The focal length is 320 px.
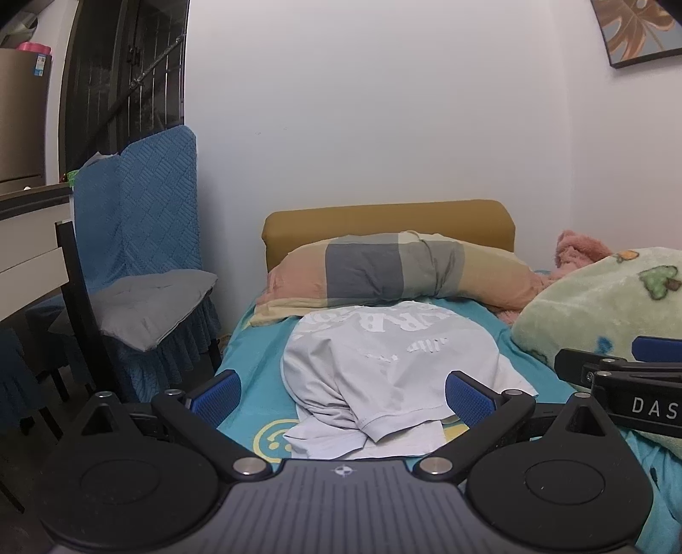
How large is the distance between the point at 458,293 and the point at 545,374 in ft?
1.00

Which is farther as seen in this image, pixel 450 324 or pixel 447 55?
pixel 447 55

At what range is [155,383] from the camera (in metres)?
0.68

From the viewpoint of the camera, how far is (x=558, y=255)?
2.596 ft

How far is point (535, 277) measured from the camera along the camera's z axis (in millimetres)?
702

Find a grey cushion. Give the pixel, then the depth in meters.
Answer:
(149, 307), 0.689 meters

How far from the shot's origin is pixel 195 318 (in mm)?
887

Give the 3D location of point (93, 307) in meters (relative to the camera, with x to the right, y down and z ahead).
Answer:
(-0.674, 0.048, 0.629)

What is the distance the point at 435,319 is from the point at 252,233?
2.658 ft

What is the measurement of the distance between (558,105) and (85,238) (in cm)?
206.9

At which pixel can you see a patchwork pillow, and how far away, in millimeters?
[397,273], 693 millimeters

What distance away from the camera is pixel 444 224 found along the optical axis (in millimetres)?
969

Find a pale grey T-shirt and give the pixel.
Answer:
(384,367)

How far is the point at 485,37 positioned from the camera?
2.703 feet

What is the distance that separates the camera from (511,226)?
3.226 feet

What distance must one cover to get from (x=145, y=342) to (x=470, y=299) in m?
0.75

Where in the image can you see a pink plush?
[580, 252]

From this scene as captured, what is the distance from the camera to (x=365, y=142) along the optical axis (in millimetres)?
998

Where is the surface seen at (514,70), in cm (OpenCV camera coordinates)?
(62.7, -83.5, 86.3)

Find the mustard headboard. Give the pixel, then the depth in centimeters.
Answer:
[384,222], 96.8 centimeters

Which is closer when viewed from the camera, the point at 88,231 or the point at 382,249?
the point at 382,249

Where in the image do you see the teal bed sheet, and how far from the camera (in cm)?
(256, 354), 54.1 cm
